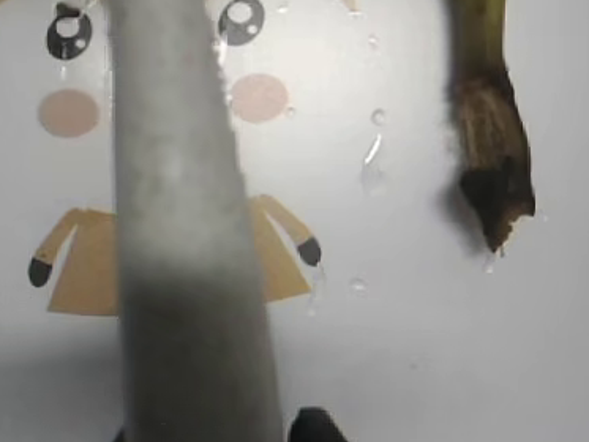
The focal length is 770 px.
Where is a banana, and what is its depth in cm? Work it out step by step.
Position in the image: (496, 187)
Edges: (456, 112), (515, 106)
Size in the image = √((515 - 456)² + (112 - 106)²) = 59 px
Physical size ≈ 1.3 cm
Distance from the camera = focal length · physical size / size in the image = 770 · 1.3 / 59 = 17.0 cm
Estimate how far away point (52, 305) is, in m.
0.183
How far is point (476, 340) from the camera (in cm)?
18.6
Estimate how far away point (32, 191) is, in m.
0.180
